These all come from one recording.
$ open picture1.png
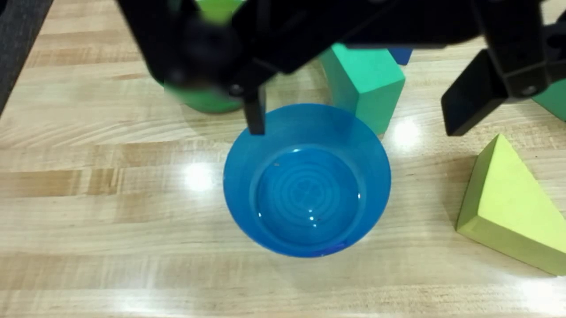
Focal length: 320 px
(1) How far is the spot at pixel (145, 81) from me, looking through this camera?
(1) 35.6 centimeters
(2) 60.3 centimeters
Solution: 1
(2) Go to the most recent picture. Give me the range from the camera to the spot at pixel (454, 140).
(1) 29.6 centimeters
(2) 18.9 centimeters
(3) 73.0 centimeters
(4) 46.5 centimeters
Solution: 1
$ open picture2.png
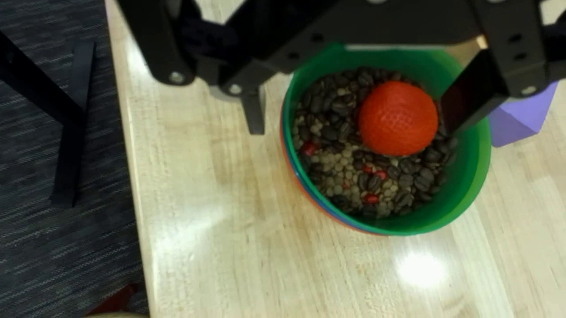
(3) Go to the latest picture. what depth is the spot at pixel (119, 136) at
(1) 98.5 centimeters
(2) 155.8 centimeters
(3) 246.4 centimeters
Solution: 1
